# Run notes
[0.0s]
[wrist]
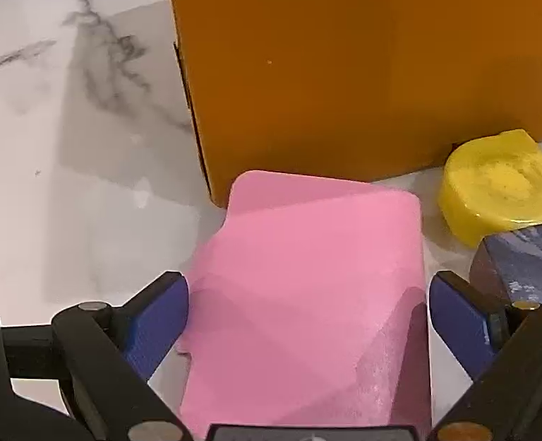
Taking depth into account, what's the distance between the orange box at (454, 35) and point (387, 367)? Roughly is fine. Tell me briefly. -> Just about 12 centimeters.
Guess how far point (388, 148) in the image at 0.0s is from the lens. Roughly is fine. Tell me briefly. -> Close to 20 centimeters.
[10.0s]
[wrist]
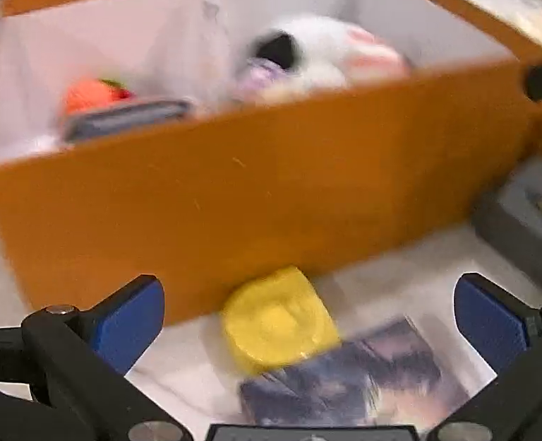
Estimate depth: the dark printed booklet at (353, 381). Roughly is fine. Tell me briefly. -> 22 centimeters, roughly.
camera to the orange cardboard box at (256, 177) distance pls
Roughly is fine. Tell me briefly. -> It's 22 centimeters away.
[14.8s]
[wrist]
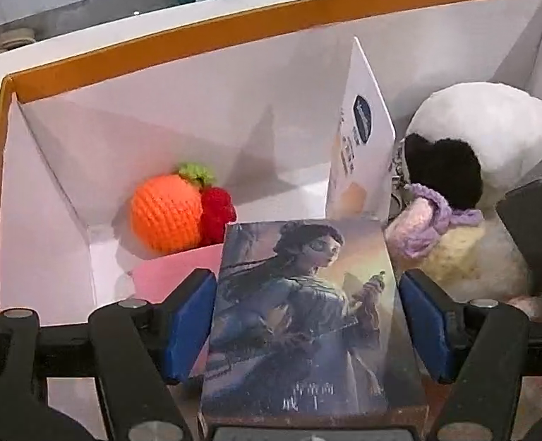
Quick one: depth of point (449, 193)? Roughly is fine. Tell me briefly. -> Roughly 21 centimeters.
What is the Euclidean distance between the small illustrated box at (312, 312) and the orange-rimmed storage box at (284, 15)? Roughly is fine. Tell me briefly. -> Just about 14 centimeters.
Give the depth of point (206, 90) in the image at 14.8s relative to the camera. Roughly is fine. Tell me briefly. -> 24 centimeters, roughly.
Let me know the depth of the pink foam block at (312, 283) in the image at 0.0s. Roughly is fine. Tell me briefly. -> I'd estimate 15 centimeters.
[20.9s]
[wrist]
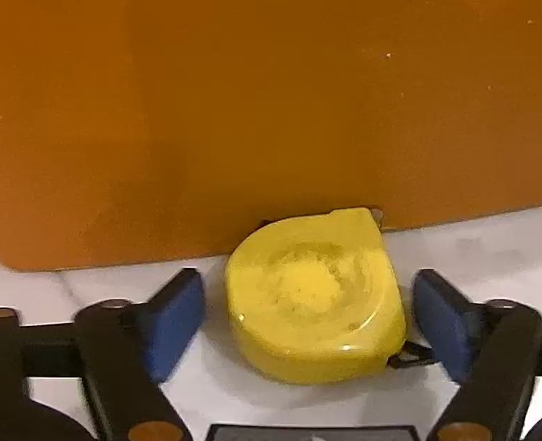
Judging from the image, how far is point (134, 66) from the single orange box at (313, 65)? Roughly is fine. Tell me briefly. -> Around 5 centimeters.
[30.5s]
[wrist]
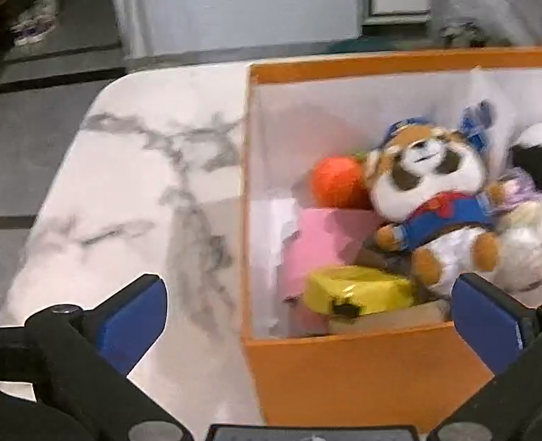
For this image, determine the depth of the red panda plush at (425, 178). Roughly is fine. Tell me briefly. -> Somewhere near 29 centimeters.
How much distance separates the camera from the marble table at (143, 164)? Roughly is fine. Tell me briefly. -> That's 47 centimeters.
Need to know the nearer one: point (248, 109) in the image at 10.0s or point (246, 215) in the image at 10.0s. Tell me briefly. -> Point (248, 109) in the image at 10.0s is closer.
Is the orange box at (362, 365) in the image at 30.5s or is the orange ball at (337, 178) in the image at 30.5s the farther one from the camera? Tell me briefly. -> The orange ball sits farther back.
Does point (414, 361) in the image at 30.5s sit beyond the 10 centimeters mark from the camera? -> Yes
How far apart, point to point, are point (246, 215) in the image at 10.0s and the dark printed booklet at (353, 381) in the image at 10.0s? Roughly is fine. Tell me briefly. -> Estimated: 9 centimeters.
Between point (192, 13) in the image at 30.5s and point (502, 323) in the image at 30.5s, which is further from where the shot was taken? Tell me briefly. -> Point (192, 13) in the image at 30.5s, I'd say.
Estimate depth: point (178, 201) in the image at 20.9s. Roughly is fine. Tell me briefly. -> Approximately 16 centimeters.
